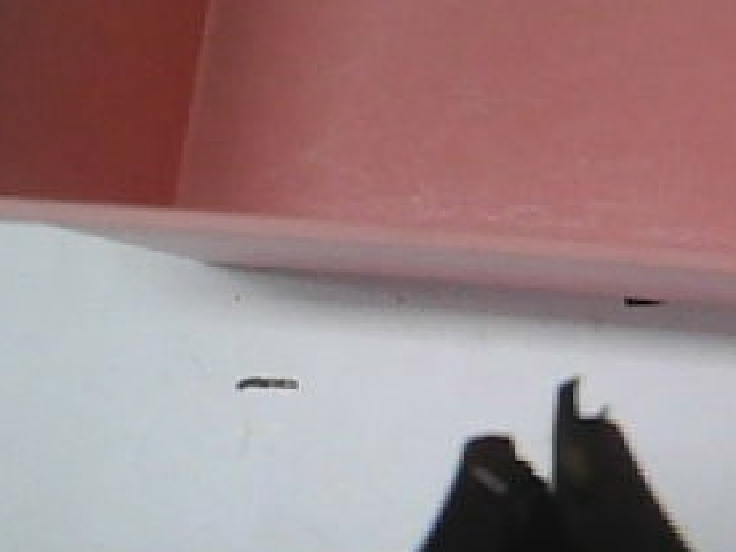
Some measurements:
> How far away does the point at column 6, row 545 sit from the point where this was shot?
346 mm
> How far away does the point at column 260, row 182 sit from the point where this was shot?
341 mm
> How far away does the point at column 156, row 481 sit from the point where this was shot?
339 mm
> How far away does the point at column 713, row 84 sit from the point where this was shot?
316 mm
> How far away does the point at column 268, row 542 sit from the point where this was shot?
329 mm
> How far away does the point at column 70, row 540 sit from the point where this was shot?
341 mm
